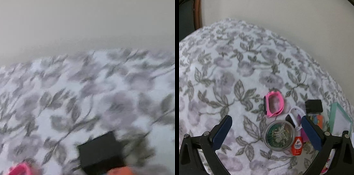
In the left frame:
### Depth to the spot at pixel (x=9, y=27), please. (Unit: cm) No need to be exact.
61

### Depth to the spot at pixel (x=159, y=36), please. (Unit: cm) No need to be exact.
40

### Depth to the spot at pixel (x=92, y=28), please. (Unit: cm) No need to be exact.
48

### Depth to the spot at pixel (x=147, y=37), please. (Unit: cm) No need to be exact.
42

